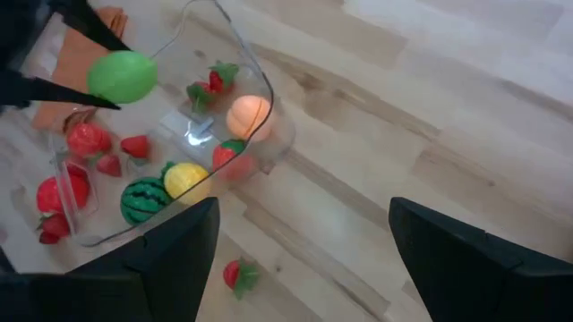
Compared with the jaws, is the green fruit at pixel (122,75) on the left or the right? Left!
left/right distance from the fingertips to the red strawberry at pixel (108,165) Approximately 0.261 m left.
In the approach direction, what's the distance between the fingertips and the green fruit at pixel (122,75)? Approx. 0.165 m.
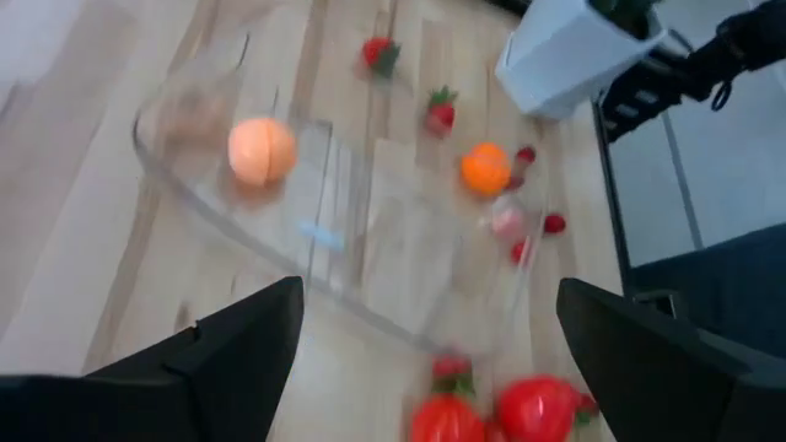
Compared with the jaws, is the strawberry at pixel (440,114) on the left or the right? Right!
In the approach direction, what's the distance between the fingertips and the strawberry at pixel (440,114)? Approx. 0.332 m.
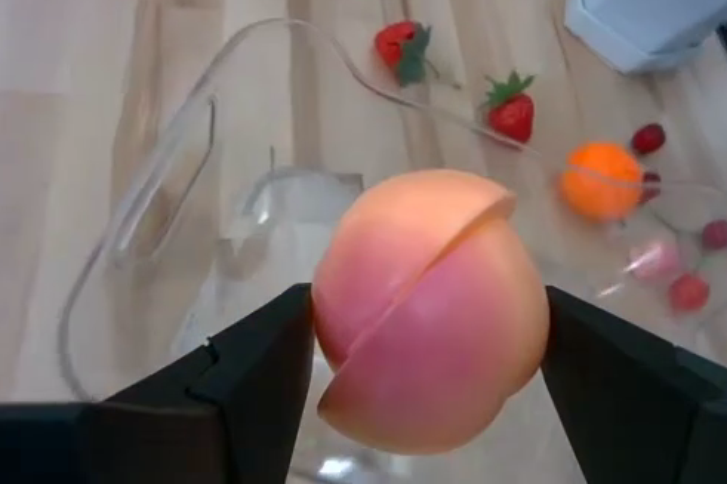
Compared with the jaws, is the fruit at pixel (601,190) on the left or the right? Right!
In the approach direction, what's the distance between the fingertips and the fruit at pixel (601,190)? Approx. 0.202 m.
